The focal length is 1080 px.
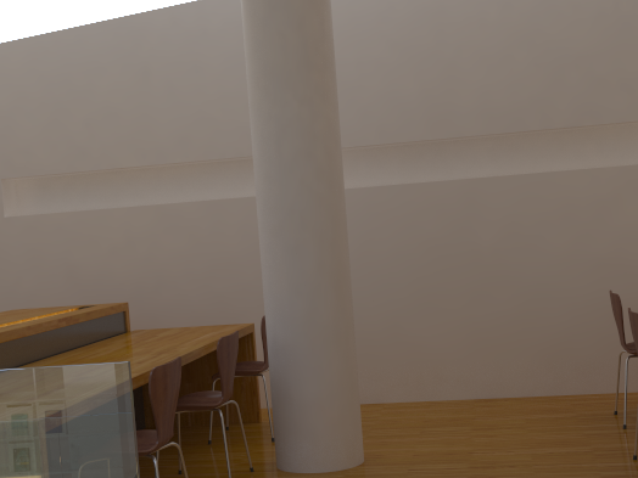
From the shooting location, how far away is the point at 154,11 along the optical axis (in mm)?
7061

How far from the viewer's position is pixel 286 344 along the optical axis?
5.04 metres

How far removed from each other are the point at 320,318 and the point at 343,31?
2503 mm

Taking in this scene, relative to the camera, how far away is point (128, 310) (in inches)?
258

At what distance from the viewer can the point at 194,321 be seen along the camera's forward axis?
23.2ft

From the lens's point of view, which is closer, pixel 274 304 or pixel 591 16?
pixel 274 304

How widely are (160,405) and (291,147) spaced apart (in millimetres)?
1596

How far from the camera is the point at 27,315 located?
5.95m

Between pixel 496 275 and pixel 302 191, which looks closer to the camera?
pixel 302 191

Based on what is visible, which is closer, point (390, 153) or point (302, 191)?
point (302, 191)

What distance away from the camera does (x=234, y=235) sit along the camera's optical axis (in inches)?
276

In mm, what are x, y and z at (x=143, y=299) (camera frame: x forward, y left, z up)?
(7113, 1167, -404)

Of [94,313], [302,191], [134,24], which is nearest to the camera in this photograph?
[302,191]

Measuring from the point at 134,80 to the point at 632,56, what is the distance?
312cm

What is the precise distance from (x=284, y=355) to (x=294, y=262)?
446mm

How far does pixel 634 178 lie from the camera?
6.61 metres

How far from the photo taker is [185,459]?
5.54 metres

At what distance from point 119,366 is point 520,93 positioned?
161 inches

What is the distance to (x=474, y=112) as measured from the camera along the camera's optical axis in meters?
6.76

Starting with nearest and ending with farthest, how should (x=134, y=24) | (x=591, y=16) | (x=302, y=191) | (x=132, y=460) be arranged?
(x=132, y=460) → (x=302, y=191) → (x=591, y=16) → (x=134, y=24)

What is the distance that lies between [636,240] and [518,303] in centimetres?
80

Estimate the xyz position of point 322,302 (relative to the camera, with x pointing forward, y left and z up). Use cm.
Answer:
(502, -1, -30)

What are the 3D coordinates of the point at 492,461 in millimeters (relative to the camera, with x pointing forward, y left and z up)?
(5015, -807, -1038)
